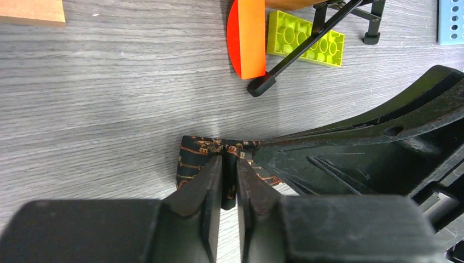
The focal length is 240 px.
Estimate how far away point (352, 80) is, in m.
0.283
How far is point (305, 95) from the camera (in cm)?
23.7
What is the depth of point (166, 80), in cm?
15.3
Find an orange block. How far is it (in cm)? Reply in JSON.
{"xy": [247, 15], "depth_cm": 16.0}
